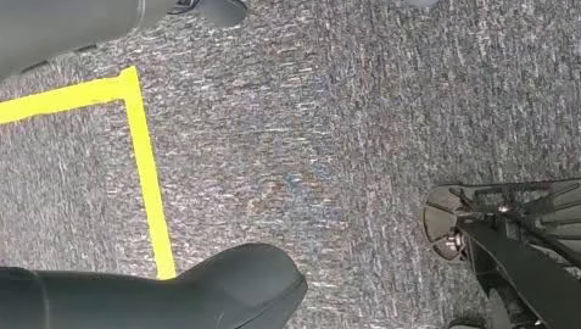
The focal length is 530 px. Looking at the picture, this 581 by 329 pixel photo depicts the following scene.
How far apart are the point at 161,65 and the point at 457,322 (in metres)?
0.531

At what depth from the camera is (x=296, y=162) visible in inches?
27.37

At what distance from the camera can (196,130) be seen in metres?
0.763

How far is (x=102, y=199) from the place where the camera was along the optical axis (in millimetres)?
907

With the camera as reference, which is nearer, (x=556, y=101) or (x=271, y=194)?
(x=556, y=101)

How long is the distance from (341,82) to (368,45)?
0.057 meters

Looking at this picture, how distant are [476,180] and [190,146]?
40.5 cm

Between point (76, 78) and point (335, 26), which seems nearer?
point (335, 26)

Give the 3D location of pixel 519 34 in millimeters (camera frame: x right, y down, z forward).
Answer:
(239, -135, 526)

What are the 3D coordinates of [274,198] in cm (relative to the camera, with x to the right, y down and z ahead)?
(-2.1, 4.5, 73.1)

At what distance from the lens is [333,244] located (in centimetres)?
70.8

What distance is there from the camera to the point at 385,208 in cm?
65.8

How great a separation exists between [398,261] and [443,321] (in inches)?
3.61

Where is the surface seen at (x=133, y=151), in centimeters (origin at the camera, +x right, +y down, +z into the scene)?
(-24.8, -2.2, 84.4)

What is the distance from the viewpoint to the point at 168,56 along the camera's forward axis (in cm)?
75.3

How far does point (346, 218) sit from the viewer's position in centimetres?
68.7

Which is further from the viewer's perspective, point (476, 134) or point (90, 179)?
point (90, 179)

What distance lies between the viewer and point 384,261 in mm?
679

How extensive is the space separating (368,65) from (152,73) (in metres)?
0.339

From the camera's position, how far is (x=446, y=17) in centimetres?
55.4

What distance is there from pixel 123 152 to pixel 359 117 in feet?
1.365
